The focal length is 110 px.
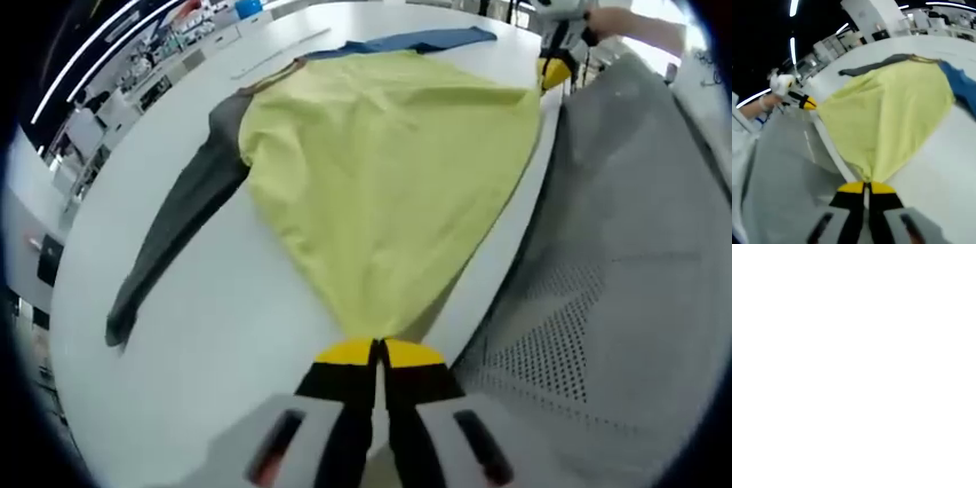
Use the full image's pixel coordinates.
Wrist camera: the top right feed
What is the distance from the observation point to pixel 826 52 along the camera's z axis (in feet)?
15.468

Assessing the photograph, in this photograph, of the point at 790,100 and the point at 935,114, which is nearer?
the point at 935,114

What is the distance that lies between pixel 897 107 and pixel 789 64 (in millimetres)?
6182

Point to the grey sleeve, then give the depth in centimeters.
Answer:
(870, 66), 45.7 centimeters

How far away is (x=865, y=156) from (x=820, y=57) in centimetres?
608.2

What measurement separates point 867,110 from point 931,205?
0.747 feet

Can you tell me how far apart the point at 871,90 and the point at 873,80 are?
5.0 centimetres

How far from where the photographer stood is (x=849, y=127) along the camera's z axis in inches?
9.66

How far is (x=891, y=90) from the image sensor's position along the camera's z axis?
24.7 centimetres

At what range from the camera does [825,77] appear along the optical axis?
2.793 feet

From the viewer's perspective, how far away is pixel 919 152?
0.128 m

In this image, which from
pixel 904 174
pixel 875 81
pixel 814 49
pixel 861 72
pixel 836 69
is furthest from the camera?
pixel 814 49

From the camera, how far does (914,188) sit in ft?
0.340

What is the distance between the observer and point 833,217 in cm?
4.7

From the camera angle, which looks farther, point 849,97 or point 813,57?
point 813,57

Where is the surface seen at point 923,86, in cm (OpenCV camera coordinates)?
(15.8, -8.9, 20.3)

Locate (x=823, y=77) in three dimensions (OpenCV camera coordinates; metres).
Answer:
(-0.286, -0.414, 0.905)

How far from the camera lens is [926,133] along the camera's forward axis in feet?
0.453
